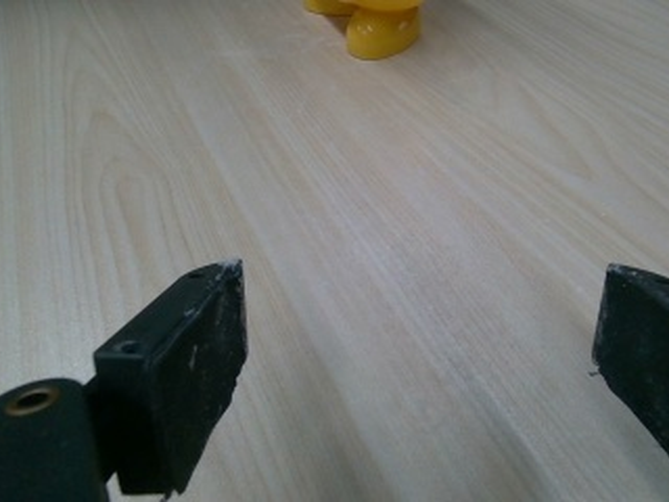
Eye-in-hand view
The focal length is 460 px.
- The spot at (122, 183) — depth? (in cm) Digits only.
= 19.2
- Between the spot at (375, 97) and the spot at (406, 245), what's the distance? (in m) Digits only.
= 0.092
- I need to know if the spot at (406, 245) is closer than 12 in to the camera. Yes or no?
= Yes.
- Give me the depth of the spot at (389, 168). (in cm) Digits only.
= 18.9
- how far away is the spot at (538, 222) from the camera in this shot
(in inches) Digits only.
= 6.6
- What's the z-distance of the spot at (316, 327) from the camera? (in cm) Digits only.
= 14.8
